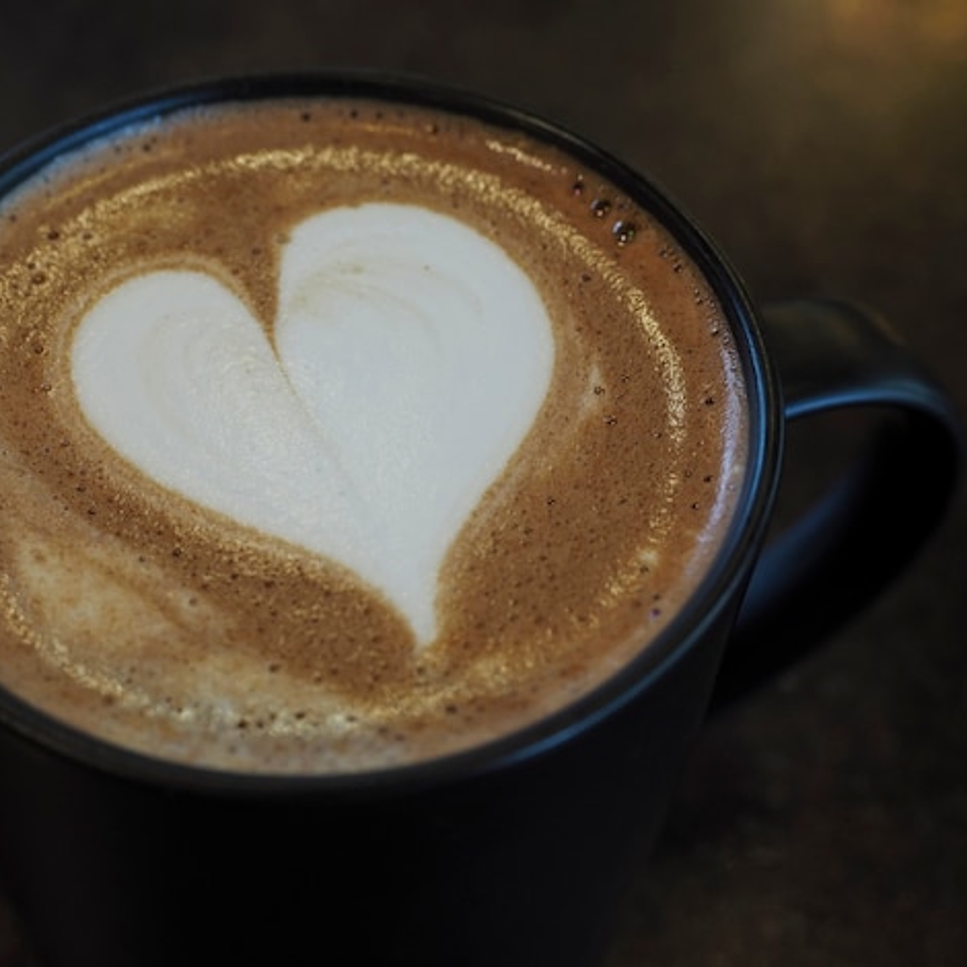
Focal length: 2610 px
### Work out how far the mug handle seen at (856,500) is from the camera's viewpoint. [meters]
0.285 meters.

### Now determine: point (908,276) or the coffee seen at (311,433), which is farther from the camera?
Point (908,276).

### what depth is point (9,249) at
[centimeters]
26.6 centimeters.

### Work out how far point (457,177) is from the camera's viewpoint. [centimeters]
27.4 centimeters.

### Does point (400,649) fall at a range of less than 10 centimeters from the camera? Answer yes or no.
No.

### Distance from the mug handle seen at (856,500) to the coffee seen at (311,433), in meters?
0.069 meters.

